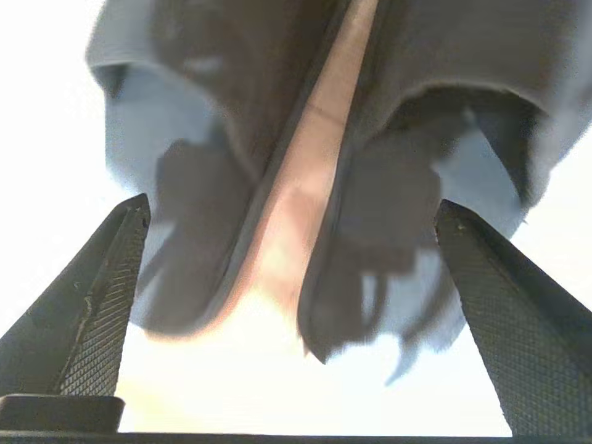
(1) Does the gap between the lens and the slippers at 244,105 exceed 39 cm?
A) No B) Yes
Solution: A
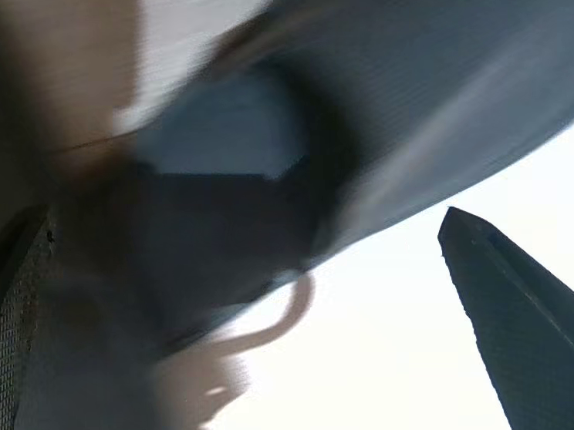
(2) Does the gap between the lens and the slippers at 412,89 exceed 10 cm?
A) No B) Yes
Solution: B
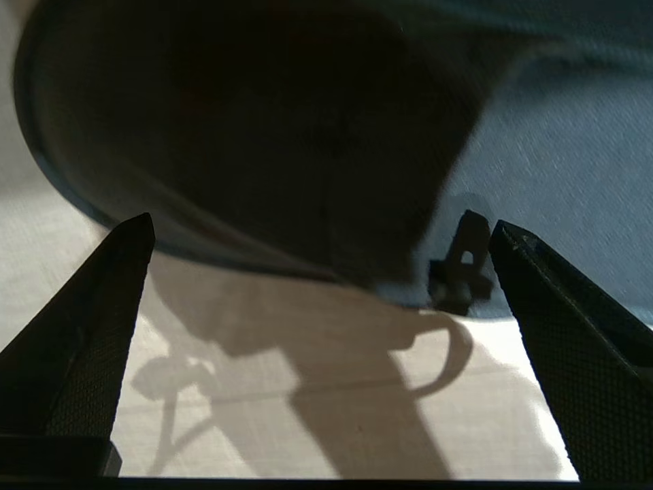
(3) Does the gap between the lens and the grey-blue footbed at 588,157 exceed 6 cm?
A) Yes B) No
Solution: A
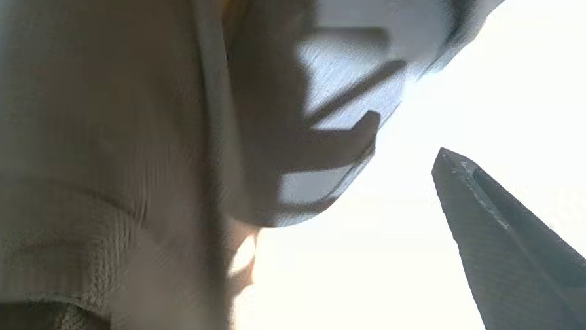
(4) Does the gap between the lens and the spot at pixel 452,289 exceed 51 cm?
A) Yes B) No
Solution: B
